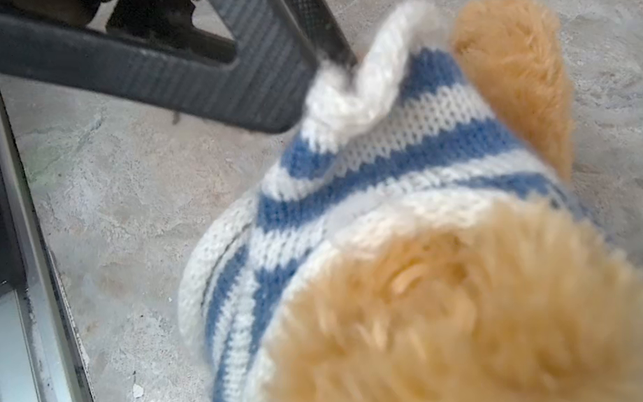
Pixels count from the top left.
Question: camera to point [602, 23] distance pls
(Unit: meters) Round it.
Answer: 0.39 m

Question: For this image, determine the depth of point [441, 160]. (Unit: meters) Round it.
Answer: 0.07 m

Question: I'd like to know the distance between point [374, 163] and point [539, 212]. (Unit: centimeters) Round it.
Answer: 3 cm

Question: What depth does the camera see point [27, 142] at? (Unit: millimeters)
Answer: 441 mm

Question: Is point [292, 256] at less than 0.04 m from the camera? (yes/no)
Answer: No

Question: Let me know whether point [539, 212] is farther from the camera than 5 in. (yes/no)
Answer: No

